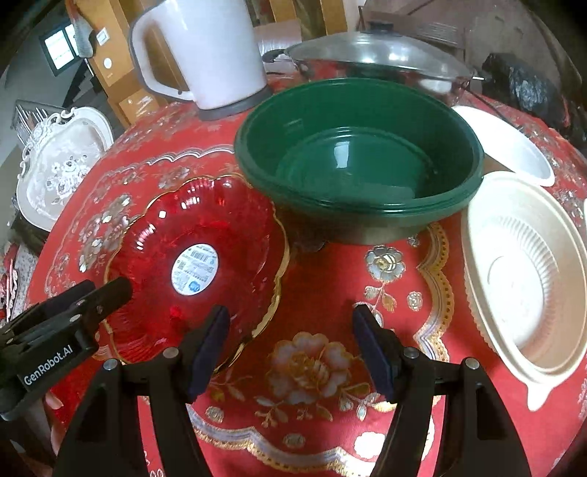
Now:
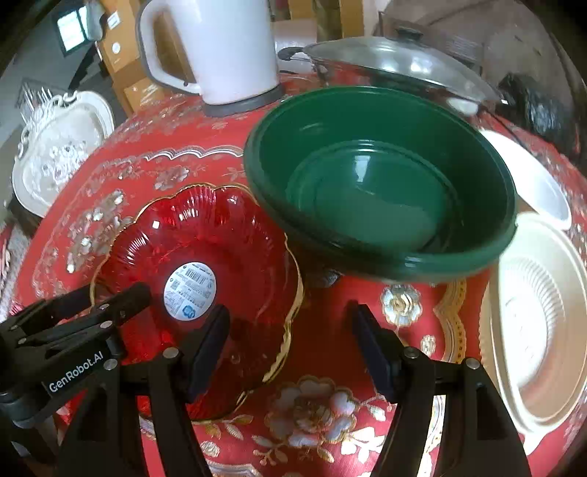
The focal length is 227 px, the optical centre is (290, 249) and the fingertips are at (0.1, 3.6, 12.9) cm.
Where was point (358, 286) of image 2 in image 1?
[343, 250]
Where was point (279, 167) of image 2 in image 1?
[267, 155]
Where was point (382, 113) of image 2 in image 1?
[358, 100]
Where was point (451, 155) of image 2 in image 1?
[423, 129]
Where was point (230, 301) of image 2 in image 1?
[230, 273]
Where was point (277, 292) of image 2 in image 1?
[268, 259]
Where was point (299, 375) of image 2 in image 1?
[294, 332]
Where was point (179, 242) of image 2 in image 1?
[184, 229]
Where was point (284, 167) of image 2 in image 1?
[273, 156]
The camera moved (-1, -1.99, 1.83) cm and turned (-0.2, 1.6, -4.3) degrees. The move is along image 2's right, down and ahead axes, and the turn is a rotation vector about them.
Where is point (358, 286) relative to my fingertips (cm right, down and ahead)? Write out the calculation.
Match in image 1: (343, 250)
Lens distortion: small
Corrected for the turn = (343, 250) rotated by (0.2, -1.6, 4.3) degrees = (336, 253)
Parallax in y = 253 - 286 = -33 px
Pixels from centre = 253 - 249 = 4 px
Depth = (focal length · move down - pixels from centre · move ahead) / parallax = (227 · (-1.99) - 4 · 1.83) / (-33) = (-451.73 - 7.32) / (-33) = -459.05 / (-33) = 13.9 cm
Right of the camera = (x - centre x) · depth / focal length = (358 - 290) · 13.9 / 227 = 4.2 cm
Down from the camera = (y - centre y) · depth / focal length = (286 - 249) · 13.9 / 227 = 2.3 cm
Offset = (right, down, depth) - fingertips = (4.2, 2.3, 13.9) - (0.1, 3.6, 12.9) = (4.1, -1.3, 1.0) cm
Between the fingers? maybe
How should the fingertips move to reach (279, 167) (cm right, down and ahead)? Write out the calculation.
Match in image 1: (267, 155)
Lens distortion: too large to triangulate
Depth by eye ≈ 14.8 cm
Right of the camera ≈ -0.8 cm
Down from the camera ≈ -5.7 cm
Offset = (right, down, depth) - fingertips = (-0.8, -5.7, 14.8) - (0.1, 3.6, 12.9) = (-0.9, -9.3, 1.9) cm
Between the fingers? no
